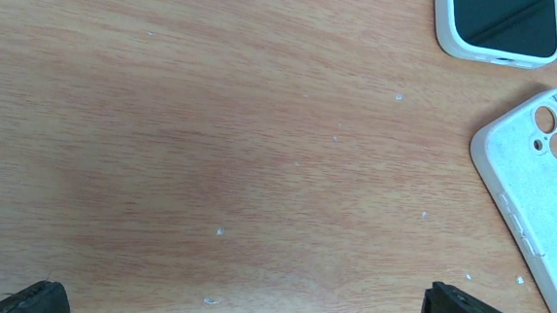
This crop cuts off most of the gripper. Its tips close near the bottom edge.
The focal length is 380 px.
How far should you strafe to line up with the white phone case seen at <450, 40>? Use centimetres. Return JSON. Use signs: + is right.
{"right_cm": 10.5}

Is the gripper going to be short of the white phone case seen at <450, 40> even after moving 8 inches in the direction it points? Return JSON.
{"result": false}

